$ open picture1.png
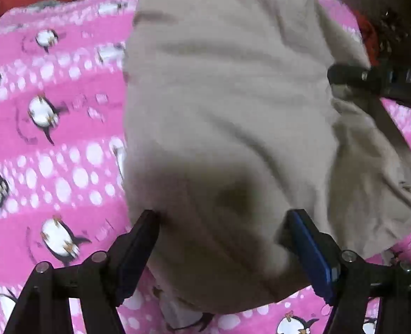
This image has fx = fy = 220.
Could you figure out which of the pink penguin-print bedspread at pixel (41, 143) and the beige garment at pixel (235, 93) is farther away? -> The pink penguin-print bedspread.
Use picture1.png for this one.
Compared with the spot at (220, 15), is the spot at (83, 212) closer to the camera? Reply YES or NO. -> NO.
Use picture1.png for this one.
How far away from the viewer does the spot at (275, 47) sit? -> Roughly 14.4 centimetres.
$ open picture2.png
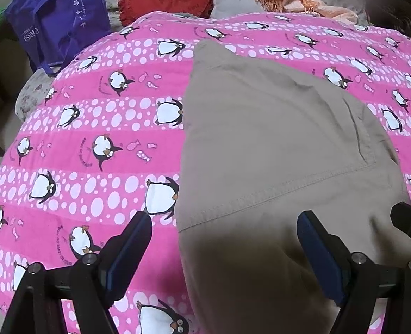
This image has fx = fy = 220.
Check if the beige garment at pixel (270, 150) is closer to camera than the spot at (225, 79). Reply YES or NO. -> YES.
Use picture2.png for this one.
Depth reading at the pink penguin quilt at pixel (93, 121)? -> Roughly 30.3 centimetres.
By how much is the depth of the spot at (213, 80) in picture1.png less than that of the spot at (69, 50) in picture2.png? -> 32.6 centimetres.
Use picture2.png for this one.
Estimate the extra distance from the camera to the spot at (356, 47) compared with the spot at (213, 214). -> Roughly 18.0 centimetres.
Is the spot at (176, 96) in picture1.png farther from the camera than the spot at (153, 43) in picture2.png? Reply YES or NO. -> NO.
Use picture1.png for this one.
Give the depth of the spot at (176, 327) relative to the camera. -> Roughly 14.2 centimetres.
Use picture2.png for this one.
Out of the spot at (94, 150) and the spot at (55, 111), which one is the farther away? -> The spot at (55, 111).
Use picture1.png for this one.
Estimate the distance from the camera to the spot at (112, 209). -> Roughly 17.6 centimetres.
